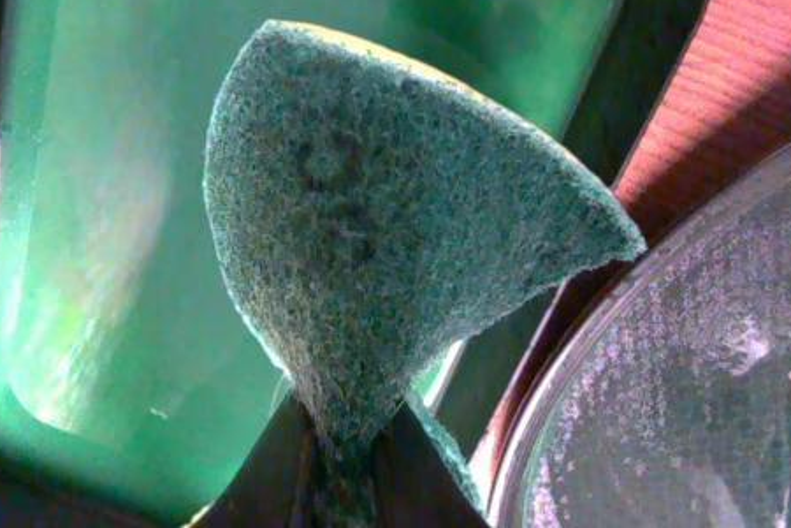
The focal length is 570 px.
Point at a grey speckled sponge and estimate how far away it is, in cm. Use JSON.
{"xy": [403, 210], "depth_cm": 7.6}
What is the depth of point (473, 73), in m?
0.167
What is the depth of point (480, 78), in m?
0.168
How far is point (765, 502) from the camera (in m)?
0.199
